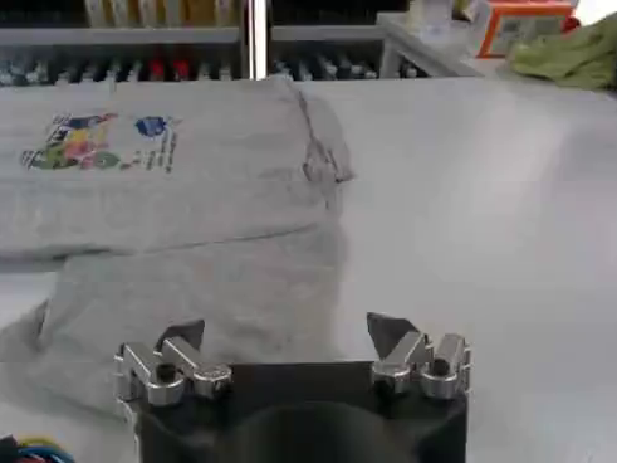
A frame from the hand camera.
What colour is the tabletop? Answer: The tabletop is white.
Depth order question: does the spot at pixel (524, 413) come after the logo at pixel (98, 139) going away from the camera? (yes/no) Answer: No
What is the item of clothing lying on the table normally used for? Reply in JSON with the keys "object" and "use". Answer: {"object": "shirt", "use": "worn on the upper body"}
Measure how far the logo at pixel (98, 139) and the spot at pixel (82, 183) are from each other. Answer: 3.7 inches
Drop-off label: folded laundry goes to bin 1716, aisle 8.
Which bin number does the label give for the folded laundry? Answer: The label gives bin 1716 for the folded laundry.
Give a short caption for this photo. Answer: Gripper facing a shirt on a table
